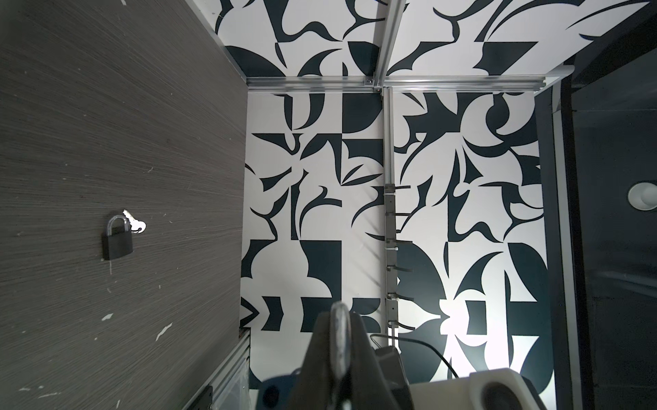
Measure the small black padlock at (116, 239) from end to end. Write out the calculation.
Real size ≈ 5.1 cm
Edge pixels: (115, 215), (118, 257)
Apparent size = sqrt((118 - 115)^2 + (257 - 215)^2) = 42 px
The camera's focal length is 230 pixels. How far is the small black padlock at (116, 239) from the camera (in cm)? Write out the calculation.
Distance from the camera = focal length * real size / apparent size = 230 * 5.1 / 42 = 27.9 cm
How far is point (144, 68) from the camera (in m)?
0.340
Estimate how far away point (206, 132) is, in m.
0.494
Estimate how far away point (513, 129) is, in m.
0.734
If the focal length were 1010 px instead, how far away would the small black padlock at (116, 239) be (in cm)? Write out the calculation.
Distance from the camera = focal length * real size / apparent size = 1010 * 5.1 / 42 = 122.6 cm
